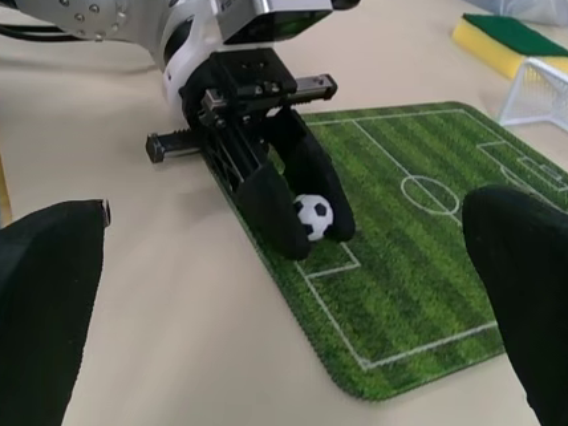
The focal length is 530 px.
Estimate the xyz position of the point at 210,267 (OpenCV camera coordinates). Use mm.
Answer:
(-33, 24, 234)

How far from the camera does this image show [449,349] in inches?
8.62

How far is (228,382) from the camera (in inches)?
7.57

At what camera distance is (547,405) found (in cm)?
7.9

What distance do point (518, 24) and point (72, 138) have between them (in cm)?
47.5

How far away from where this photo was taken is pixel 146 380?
7.35 inches

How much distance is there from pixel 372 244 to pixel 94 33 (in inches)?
7.75

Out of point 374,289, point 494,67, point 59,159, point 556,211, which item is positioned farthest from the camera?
point 494,67

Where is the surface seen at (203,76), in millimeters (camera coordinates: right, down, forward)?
(-40, -69, 256)

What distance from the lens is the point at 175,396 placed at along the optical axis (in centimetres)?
18.4

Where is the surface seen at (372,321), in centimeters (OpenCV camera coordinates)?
(3.6, 4.5, 22.3)

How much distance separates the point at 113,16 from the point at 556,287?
274 millimetres

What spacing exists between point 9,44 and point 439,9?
50.3cm

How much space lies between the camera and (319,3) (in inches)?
8.69

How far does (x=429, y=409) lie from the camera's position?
19.8 cm

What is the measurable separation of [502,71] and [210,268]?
38.7 centimetres

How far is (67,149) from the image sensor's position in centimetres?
28.1

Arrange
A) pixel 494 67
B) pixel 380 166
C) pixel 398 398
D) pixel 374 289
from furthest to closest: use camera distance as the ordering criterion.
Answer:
pixel 494 67, pixel 380 166, pixel 374 289, pixel 398 398

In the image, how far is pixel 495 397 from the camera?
0.680 ft

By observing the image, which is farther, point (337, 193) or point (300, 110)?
point (300, 110)

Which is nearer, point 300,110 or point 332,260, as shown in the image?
point 332,260

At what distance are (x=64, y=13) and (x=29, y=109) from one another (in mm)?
62

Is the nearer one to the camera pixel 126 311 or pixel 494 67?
pixel 126 311
